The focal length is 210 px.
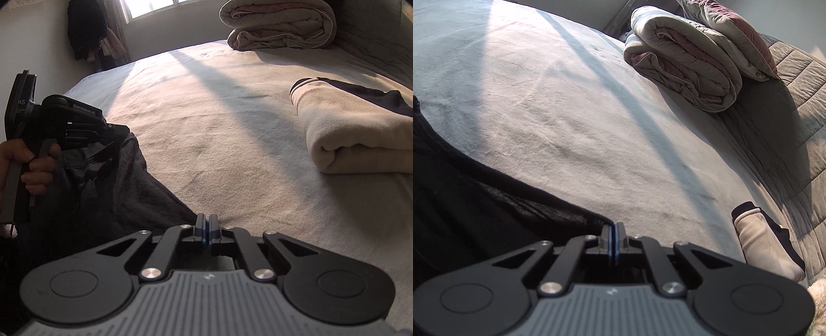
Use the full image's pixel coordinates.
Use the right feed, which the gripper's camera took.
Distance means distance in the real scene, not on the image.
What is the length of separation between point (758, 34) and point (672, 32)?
0.412 meters

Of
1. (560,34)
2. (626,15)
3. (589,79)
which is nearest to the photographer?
(589,79)

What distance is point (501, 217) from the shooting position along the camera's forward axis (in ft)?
0.435

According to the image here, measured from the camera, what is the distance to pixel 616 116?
1.133 feet

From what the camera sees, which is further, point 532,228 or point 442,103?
point 442,103

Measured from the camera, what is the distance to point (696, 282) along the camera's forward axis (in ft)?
0.222

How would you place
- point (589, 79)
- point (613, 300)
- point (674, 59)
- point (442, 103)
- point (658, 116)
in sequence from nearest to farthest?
1. point (613, 300)
2. point (442, 103)
3. point (589, 79)
4. point (658, 116)
5. point (674, 59)

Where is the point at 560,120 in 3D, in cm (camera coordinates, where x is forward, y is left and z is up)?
(25.5, 7.6, 6.1)

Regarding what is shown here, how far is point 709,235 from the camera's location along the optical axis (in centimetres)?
26.1

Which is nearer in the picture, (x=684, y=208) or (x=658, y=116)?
(x=684, y=208)

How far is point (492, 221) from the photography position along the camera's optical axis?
0.126 m

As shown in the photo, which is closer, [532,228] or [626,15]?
[532,228]

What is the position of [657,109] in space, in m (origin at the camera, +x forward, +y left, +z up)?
(0.494, -0.095, 0.145)

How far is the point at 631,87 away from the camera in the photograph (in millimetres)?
496

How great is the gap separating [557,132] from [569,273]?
196 millimetres

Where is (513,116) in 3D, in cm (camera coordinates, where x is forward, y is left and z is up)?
(21.6, 12.2, 6.2)

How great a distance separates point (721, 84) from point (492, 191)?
87.5cm

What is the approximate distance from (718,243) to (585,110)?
0.277 m

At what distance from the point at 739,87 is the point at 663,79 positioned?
1.191 feet

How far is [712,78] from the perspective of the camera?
0.727m

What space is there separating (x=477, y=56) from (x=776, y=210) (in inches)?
32.03

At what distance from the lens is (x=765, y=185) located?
564 millimetres

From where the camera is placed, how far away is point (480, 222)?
0.119 m
